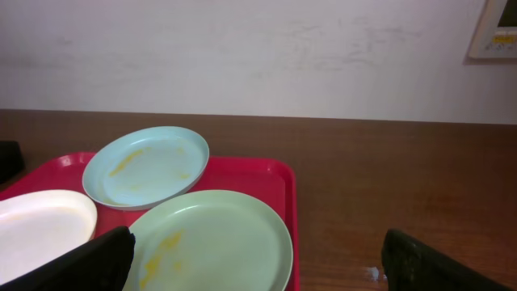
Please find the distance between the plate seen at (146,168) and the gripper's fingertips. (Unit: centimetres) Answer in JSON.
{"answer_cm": 37.4}
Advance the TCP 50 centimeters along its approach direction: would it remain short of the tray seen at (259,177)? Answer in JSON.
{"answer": false}
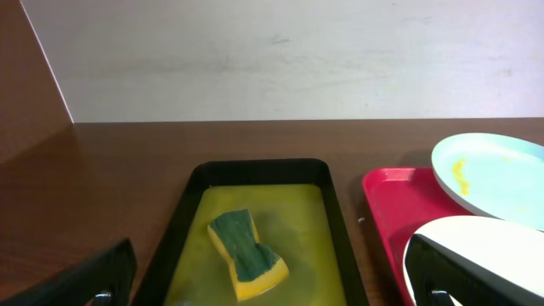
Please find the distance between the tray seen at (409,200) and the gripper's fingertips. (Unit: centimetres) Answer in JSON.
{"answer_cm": 32.7}
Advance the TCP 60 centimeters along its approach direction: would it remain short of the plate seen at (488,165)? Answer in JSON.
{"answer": false}
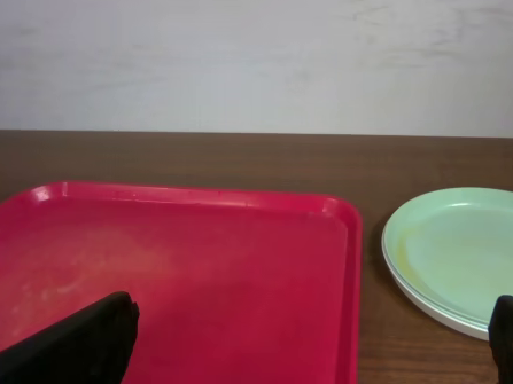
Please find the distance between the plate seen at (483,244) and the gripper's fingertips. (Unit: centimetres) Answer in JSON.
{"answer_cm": 31.4}
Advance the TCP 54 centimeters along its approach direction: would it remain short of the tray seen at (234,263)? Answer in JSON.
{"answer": false}
